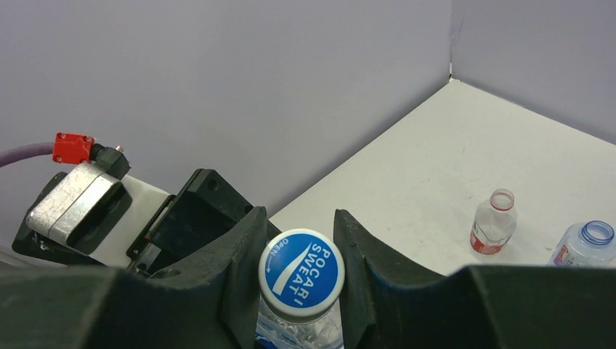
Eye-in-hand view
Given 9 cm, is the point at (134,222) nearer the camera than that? No
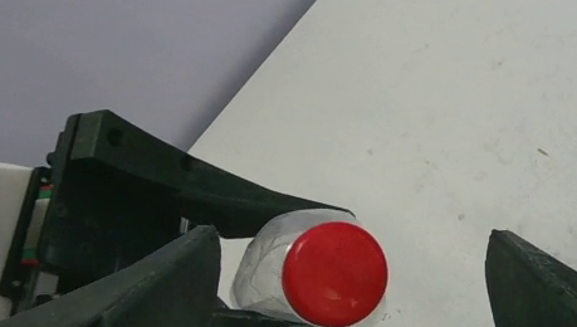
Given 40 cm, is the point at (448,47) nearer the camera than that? No
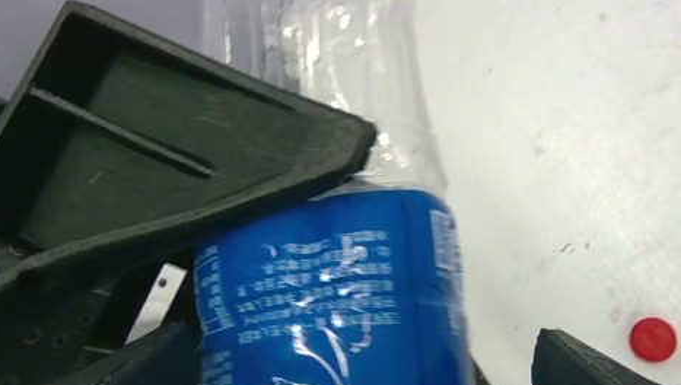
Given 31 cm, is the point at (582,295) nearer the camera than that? No
